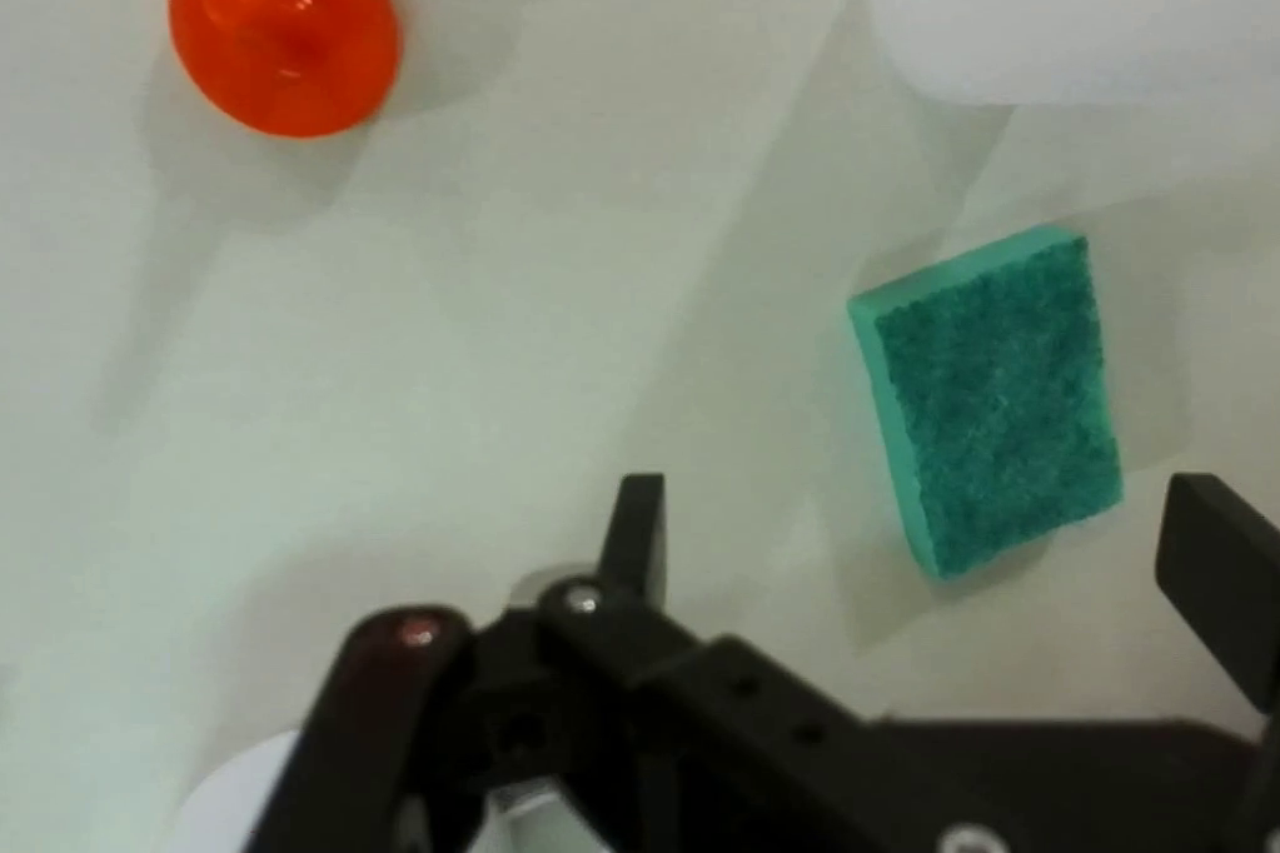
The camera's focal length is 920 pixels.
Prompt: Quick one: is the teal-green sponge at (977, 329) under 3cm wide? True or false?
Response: false

